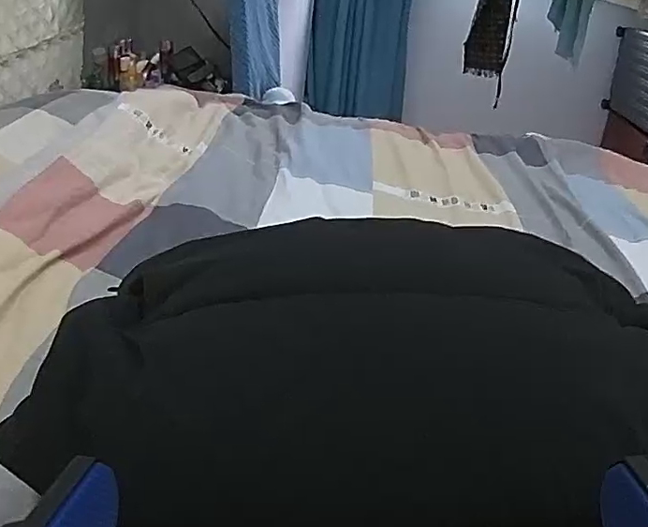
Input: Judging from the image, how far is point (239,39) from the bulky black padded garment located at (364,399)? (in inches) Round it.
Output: About 44 inches
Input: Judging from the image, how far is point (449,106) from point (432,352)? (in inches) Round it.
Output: About 91 inches
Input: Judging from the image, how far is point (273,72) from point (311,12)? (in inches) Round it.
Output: About 31 inches
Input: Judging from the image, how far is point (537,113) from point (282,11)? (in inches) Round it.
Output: About 54 inches
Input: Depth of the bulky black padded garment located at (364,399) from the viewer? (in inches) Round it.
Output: About 12 inches
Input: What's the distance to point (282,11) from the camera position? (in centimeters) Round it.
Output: About 162 centimeters
